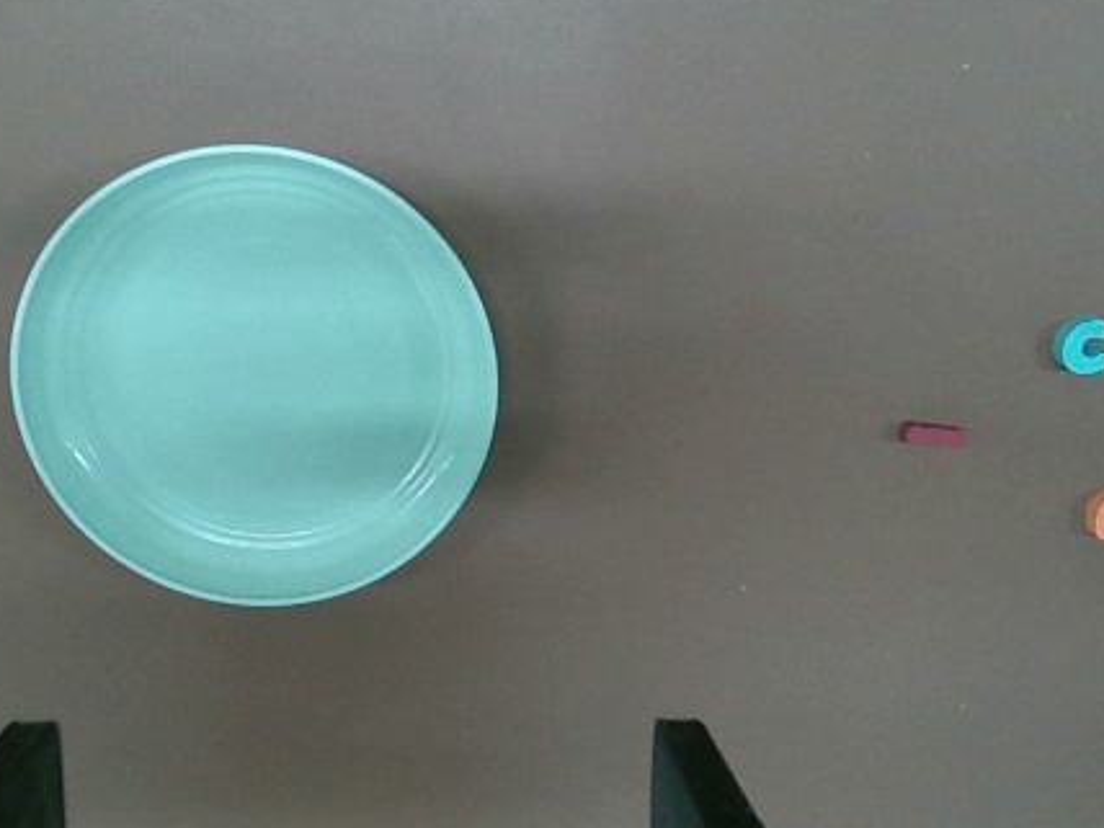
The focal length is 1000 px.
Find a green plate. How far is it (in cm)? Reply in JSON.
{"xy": [251, 367], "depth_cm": 43.0}
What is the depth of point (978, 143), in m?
0.411
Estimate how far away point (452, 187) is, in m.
0.413
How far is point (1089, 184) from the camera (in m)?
0.416
